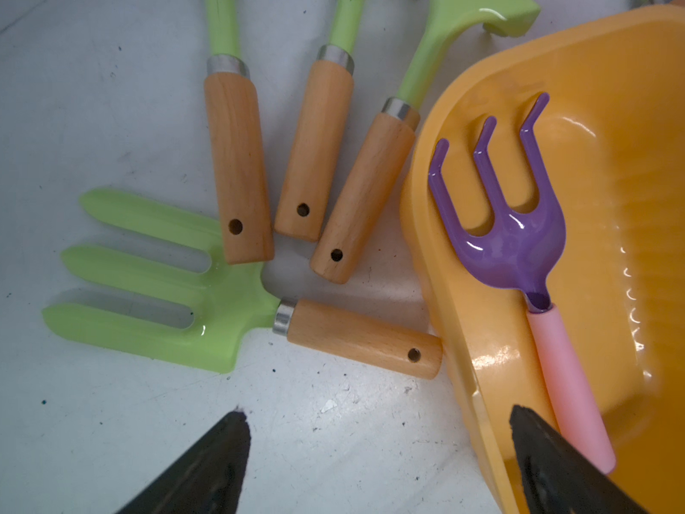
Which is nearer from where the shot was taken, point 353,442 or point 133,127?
point 133,127

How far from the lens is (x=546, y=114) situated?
16.2cm

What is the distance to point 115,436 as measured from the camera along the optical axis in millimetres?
160

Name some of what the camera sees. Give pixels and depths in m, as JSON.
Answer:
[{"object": "yellow-orange storage box", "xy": [658, 178], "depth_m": 0.145}, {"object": "purple rake", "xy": [507, 240], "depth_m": 0.157}]

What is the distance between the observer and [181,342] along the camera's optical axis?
0.495 feet

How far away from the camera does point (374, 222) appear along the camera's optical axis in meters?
0.14

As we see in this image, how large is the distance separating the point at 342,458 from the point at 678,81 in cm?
24.8

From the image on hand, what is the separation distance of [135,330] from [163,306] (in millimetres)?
15

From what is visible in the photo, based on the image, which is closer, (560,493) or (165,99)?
(560,493)

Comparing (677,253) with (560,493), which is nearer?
(560,493)

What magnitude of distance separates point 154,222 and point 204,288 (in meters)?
0.04

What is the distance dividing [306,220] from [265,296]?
4.4cm

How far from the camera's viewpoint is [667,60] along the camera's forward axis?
0.11 metres

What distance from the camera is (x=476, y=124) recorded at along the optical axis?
15.4 centimetres

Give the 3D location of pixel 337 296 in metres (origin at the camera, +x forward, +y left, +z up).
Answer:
(0.164, 0.002, -0.021)

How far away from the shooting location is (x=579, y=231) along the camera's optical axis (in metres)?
0.17

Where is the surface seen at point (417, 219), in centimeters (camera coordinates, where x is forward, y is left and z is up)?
(9.8, -2.6, 1.2)

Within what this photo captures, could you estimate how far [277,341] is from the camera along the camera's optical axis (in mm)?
164
